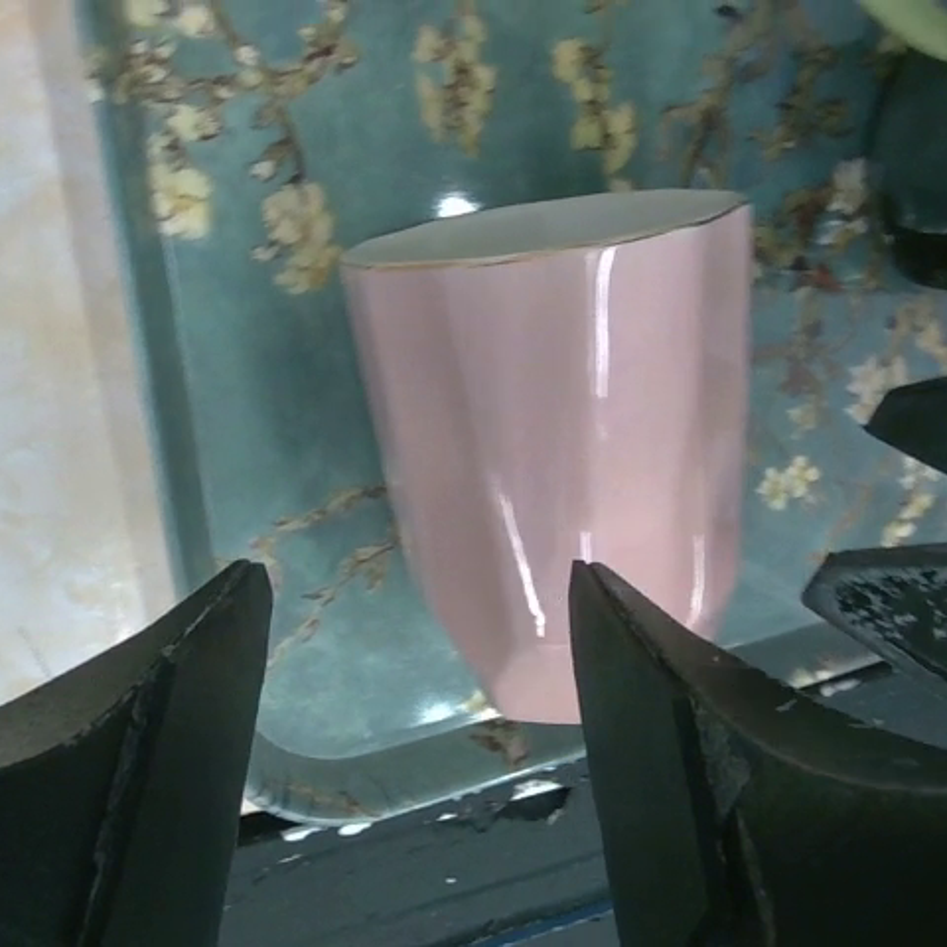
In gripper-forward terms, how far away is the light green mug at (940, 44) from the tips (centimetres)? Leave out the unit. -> 11.5
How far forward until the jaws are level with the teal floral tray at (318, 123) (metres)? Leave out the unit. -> 0.112
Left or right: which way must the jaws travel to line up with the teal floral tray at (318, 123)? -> left
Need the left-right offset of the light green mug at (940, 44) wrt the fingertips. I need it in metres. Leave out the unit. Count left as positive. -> -0.118
